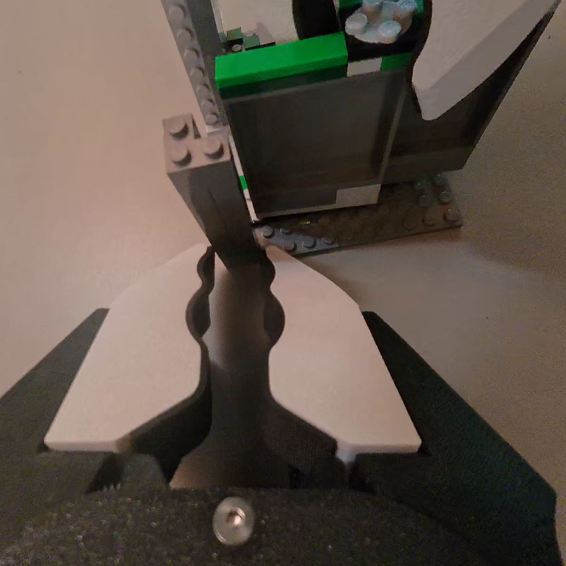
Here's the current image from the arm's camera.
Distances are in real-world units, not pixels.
Q: Between the spot at pixel column 350, row 221 and the spot at pixel column 404, row 415, how far is it? Reply in plain English.
A: Best guess: 9.6 centimetres.
Q: Can you tell me whether the spot at pixel column 350, row 221 or the spot at pixel column 160, row 326 is closer to the camera? Reply in plain English.
A: the spot at pixel column 160, row 326
Q: Depth of the spot at pixel column 172, row 23 from the viewer? Reply in plain English.
A: Looks like 11.5 centimetres.
Q: What's the distance to the spot at pixel column 386, row 192 from the camera position? Reply in plain English.
A: Its depth is about 15.5 centimetres.
